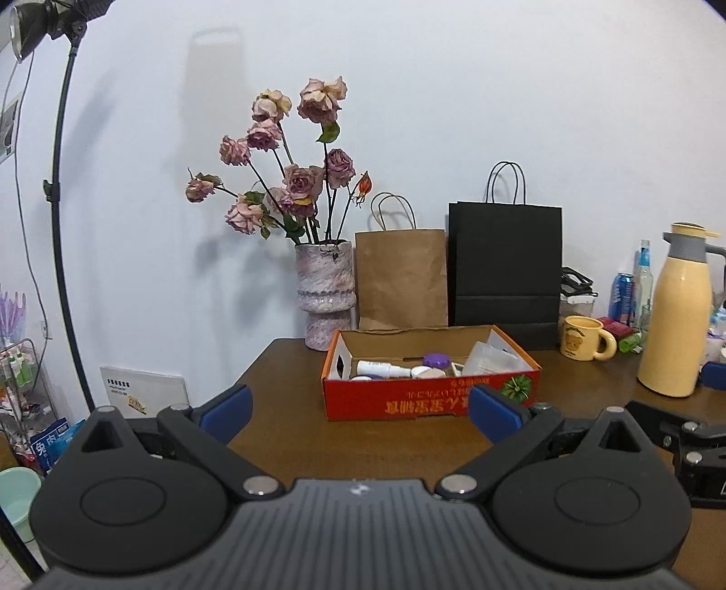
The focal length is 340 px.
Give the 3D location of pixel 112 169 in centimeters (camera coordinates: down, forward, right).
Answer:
(-42.8, 80.7, -79.6)

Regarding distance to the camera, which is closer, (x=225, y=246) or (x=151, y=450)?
(x=151, y=450)

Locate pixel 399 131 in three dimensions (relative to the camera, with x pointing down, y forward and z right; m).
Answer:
(-0.409, 0.737, 0.090)

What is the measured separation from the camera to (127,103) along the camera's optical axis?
75.0 centimetres

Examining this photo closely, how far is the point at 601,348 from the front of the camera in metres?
0.619

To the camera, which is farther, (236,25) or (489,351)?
(236,25)

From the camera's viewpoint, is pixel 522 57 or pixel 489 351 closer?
pixel 489 351

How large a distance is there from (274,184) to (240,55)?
0.411 meters

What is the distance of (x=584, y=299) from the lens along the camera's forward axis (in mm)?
676

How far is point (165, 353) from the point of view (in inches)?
37.01

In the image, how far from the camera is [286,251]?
83.3cm

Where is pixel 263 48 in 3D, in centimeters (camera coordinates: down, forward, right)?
(-68.6, 69.8, -26.3)

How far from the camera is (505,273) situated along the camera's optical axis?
68.8 cm

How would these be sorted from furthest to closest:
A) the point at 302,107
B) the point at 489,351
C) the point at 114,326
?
the point at 114,326, the point at 489,351, the point at 302,107

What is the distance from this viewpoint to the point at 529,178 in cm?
73.3

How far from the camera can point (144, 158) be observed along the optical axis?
795 millimetres

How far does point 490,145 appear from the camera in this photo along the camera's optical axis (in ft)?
2.371

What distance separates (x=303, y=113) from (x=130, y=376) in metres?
1.033

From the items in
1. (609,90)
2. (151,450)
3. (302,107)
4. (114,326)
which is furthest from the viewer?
(114,326)

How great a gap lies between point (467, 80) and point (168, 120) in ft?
2.720

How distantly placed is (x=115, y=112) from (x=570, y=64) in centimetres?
139.7

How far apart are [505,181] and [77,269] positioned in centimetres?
140.1

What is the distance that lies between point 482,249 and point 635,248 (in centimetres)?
54.5
